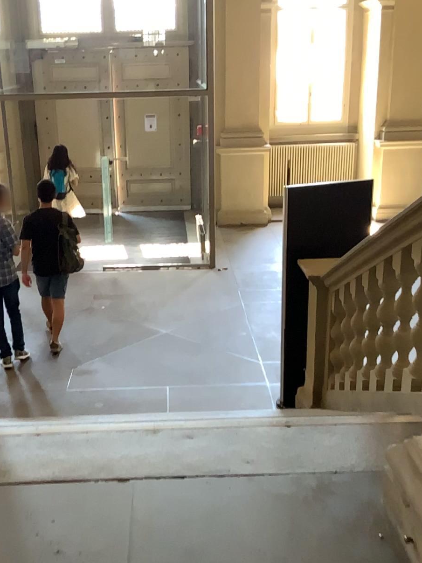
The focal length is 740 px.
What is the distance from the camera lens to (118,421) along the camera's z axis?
314cm

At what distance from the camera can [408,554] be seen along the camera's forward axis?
224cm

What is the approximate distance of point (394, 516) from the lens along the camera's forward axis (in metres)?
2.35

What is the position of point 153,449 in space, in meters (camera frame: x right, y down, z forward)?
(-0.23, 0.65, 2.88)

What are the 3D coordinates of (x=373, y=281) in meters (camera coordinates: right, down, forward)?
(0.86, 0.00, 3.99)

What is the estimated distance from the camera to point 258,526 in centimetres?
241

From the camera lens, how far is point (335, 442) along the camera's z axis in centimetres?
292

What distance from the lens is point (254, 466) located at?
9.04 ft

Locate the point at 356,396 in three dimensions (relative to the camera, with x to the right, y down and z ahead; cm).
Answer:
(73, 58, 378)

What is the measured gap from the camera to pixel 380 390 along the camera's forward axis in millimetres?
3888

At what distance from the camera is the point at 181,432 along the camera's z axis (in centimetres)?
301

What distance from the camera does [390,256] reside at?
12.6 feet

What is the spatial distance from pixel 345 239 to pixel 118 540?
295 centimetres
